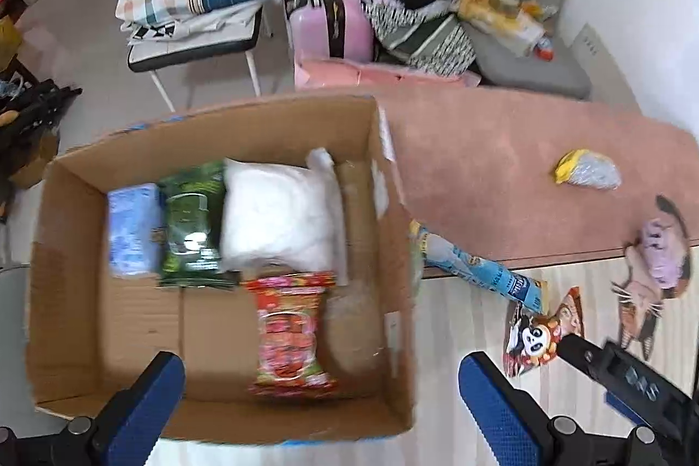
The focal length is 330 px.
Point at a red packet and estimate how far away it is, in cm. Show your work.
Pixel: (289, 338)
Edge pixels: (289, 274), (293, 396)
Size in the image = √((293 − 289)² + (396 − 274)²) = 122 px
True size ≈ 10.7 cm
Distance from the camera = focal length × true size / size in the image = 330 × 10.7 / 122 = 28.9 cm
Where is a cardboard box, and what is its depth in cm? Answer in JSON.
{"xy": [62, 278], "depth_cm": 27.8}
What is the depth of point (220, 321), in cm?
32.1
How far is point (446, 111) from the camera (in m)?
0.363
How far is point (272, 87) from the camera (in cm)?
123.2
